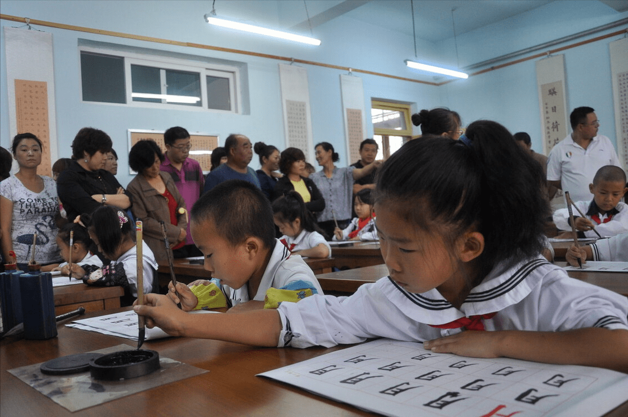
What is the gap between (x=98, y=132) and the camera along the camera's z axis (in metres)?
3.04

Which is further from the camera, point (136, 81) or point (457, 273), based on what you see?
point (136, 81)

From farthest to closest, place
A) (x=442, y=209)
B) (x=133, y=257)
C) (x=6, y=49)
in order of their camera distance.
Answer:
(x=6, y=49) > (x=133, y=257) > (x=442, y=209)

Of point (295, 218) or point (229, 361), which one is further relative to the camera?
point (295, 218)

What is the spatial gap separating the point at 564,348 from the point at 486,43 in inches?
320

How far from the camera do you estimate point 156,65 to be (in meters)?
5.27

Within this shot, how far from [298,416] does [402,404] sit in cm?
12

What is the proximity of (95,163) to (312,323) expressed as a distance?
8.56ft

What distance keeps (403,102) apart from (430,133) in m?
5.69

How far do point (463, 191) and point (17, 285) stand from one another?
1011 millimetres

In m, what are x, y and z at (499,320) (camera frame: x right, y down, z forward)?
(0.30, 0.18, 0.80)

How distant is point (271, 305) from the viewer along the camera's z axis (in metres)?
1.04

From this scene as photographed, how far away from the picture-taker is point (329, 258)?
276cm

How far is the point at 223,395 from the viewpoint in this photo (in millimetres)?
634

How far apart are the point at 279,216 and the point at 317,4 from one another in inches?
142

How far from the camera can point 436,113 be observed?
2547 mm

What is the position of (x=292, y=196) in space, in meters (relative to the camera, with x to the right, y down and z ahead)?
(-0.15, -0.08, 3.31)

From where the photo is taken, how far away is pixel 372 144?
5234mm

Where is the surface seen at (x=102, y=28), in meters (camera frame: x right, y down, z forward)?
(-2.05, -1.74, 4.81)

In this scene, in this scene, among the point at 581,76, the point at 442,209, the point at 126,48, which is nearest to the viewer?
the point at 442,209

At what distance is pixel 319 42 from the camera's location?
5.37 metres

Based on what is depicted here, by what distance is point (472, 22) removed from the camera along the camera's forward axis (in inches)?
305

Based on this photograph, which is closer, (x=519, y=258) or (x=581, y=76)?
(x=519, y=258)
